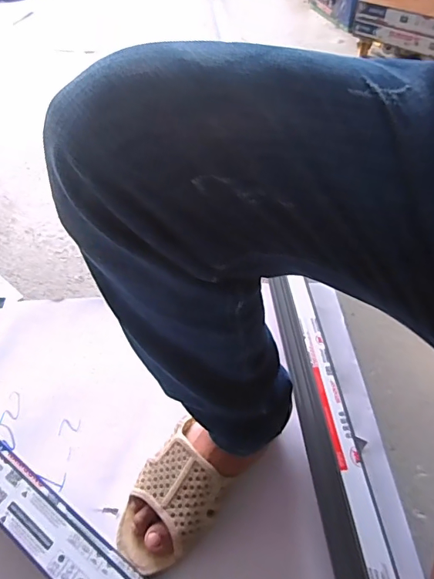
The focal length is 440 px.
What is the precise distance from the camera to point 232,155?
24.9 centimetres

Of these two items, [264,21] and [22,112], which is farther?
[264,21]

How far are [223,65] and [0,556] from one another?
0.63 metres

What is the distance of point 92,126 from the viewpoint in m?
0.23

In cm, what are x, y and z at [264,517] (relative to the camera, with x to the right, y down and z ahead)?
(5.8, 27.5, 60.9)

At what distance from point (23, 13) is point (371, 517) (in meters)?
2.41

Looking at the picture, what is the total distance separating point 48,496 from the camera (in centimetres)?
56.8

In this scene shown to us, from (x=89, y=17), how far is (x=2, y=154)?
117.6 centimetres

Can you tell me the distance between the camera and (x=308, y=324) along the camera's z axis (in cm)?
63.8

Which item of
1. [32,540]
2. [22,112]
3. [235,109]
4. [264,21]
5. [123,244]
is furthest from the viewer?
[264,21]

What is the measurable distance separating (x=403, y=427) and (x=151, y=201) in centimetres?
56.4

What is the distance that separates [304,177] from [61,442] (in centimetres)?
55.8

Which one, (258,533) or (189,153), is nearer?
(189,153)

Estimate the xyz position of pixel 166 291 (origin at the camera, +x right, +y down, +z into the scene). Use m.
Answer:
(-0.037, -0.004, 0.313)

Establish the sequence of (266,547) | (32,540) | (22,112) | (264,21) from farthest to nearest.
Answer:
(264,21) > (22,112) > (266,547) > (32,540)

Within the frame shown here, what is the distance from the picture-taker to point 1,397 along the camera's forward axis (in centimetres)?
70.0

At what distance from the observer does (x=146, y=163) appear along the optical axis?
0.24m

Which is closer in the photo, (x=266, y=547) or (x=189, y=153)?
(x=189, y=153)

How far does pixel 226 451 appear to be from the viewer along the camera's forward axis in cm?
55.6

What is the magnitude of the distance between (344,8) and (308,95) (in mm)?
1714

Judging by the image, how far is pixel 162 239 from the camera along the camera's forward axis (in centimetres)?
27.3

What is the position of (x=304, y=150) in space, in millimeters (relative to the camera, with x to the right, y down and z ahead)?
(54, -90, 264)

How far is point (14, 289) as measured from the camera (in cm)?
83.4
